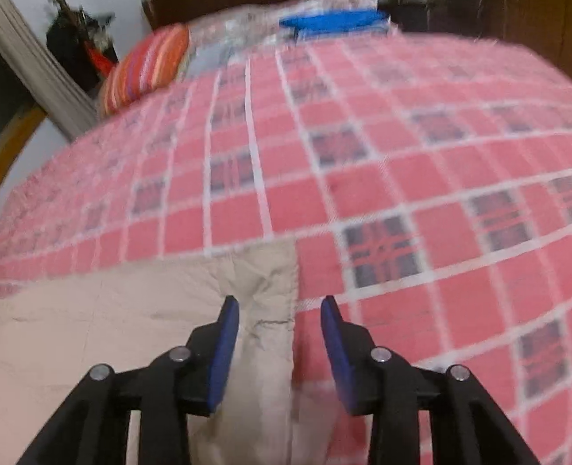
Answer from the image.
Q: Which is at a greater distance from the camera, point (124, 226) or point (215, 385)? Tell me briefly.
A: That's point (124, 226).
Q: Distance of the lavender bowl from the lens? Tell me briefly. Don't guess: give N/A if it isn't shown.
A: N/A
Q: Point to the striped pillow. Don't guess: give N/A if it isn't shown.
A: (144, 66)
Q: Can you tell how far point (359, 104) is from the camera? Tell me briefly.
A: About 24.3 centimeters from the camera.
